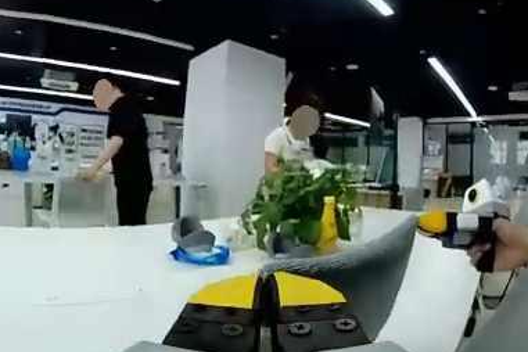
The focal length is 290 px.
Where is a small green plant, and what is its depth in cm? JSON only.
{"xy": [284, 205], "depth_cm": 86.5}
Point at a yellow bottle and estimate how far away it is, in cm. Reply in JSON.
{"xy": [329, 219], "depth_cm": 82.4}
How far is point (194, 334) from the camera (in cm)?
6.5
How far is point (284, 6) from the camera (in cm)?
317.7
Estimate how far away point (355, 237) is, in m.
0.877
